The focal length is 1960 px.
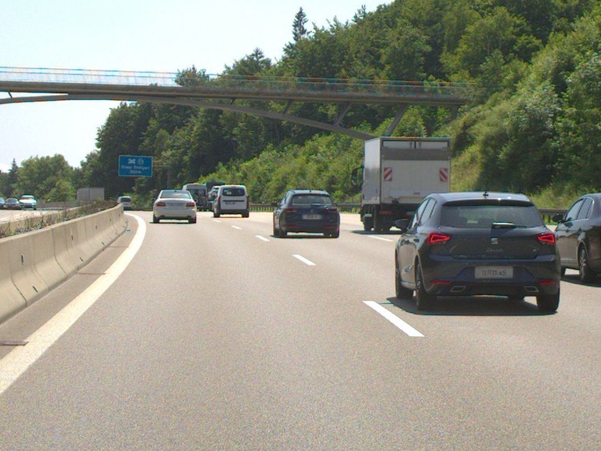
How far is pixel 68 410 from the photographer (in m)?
13.1

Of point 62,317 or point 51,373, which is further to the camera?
point 62,317

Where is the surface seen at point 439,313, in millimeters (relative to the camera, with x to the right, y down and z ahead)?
(1638, 1033, 23169)

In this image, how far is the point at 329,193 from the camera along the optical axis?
189ft

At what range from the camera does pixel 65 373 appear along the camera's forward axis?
617 inches

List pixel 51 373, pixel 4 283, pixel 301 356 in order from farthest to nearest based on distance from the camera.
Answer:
pixel 4 283 > pixel 301 356 > pixel 51 373

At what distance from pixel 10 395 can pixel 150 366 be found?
2496mm

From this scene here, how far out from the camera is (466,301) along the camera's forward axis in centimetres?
2185

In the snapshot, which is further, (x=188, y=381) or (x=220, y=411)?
(x=188, y=381)

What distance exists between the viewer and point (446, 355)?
17.6m

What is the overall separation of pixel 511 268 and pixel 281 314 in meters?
2.78

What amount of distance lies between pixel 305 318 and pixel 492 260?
2202 millimetres

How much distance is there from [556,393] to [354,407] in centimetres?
179

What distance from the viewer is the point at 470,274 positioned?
71.3 ft

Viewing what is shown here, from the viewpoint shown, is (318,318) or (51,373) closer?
(51,373)

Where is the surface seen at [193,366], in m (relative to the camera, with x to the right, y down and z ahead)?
(-0.90, 1.17, 16.40)

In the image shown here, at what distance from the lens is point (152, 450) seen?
11.3 m

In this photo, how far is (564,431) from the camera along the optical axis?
12285 mm

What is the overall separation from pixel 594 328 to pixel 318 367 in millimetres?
5364

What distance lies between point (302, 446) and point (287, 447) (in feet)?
0.31

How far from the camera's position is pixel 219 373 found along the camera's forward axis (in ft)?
51.7

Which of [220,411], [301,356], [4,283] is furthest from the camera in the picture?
[4,283]

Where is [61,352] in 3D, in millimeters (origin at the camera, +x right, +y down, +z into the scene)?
(-2145, 1128, 17539)
